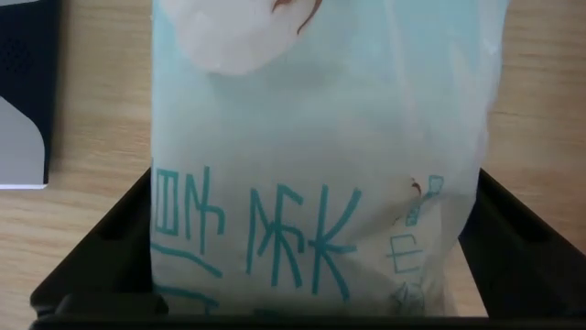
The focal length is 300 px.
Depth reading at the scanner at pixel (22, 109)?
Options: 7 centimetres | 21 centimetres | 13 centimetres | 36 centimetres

13 centimetres

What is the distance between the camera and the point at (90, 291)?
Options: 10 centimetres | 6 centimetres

6 centimetres

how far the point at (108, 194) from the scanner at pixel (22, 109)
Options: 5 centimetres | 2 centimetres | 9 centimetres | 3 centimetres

5 centimetres

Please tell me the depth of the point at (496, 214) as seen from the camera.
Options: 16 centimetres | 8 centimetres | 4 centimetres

8 centimetres

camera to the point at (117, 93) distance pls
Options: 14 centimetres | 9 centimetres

14 centimetres

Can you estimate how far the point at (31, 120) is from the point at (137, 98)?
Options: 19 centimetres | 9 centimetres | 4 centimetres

4 centimetres

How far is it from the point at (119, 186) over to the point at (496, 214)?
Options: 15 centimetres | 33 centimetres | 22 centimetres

15 centimetres

